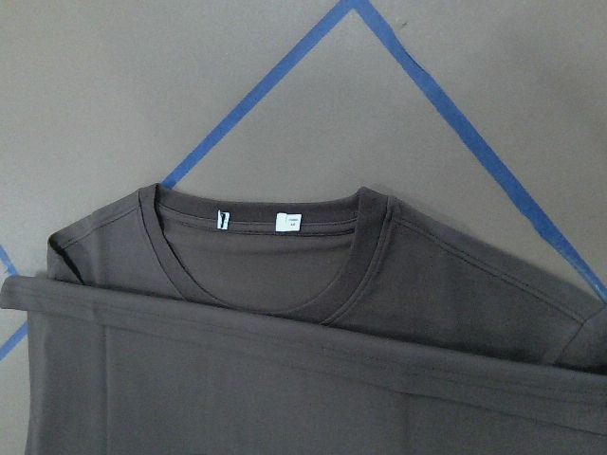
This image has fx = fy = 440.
- what is distance between the round ribbed collar located at (353,275) and point (223,294)
A) 0.052 m
B) 0.106 m
C) 0.213 m
- B
- what is distance between point (150,15) and point (395,235)
A) 1.123 m
B) 0.258 m
C) 0.539 m
- B
- what is distance between point (102,183) and point (361,339)
A) 0.252 m
B) 0.372 m
- A
- what is distance between point (33,402) and point (114,269)
A) 0.123 m
B) 0.175 m
- B
- From this vantage point, how far off is point (223,294)?
A) 0.340 m
B) 0.231 m
C) 0.501 m
D) 0.739 m
- A
- What distance separates the round ribbed collar located at (353,275) from the camera?
A) 0.301 m
B) 0.071 m
C) 0.115 m
D) 0.186 m
- A
